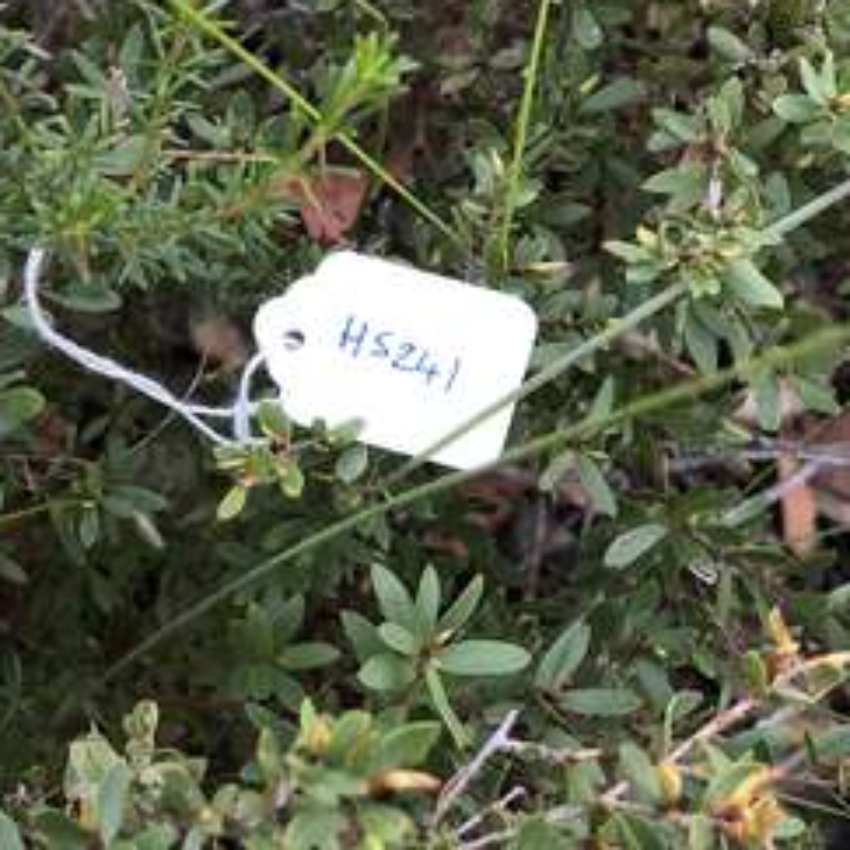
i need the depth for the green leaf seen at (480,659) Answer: Roughly 397mm
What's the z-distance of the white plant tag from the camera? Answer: Roughly 409mm
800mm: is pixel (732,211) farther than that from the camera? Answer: No
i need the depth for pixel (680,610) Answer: Roughly 456mm
